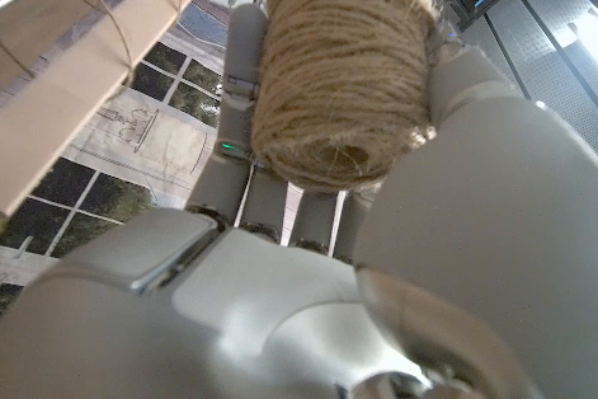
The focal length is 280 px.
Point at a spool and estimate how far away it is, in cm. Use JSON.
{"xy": [347, 56], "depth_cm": 8.7}
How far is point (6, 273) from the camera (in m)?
0.392
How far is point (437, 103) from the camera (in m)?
0.087
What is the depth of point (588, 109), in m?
1.191
